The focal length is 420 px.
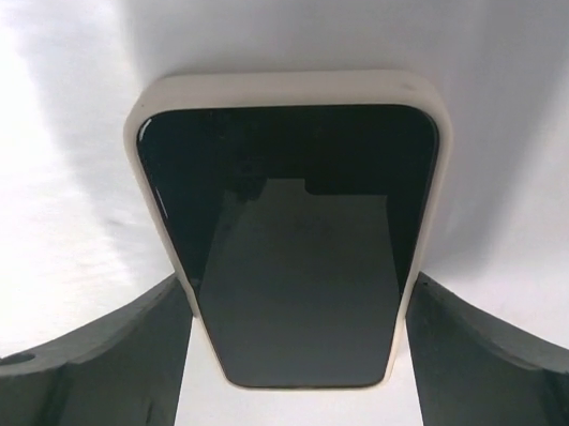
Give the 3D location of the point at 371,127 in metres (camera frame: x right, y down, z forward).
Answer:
(0.019, -0.018, 0.090)

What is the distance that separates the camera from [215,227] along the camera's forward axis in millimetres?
112

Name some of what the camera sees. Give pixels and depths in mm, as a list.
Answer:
- cream case (287, 234): 113 mm

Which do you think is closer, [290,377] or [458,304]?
[458,304]

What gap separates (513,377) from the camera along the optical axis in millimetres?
66

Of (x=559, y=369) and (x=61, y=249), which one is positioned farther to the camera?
(x=61, y=249)

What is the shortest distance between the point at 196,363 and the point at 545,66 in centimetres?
18.0

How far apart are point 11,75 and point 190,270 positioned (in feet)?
0.213

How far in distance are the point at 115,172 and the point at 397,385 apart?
176 millimetres

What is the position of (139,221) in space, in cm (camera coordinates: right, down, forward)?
(-4.4, 0.3, 13.1)

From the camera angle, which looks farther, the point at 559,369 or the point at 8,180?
the point at 8,180

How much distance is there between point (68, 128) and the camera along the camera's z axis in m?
0.108

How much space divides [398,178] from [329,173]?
16mm

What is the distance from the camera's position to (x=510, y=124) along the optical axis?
0.339 ft

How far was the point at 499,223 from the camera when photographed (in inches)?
5.04

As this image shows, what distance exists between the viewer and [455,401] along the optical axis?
0.092 meters

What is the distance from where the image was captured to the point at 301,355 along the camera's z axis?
0.160m

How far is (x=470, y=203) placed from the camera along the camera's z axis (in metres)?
0.123
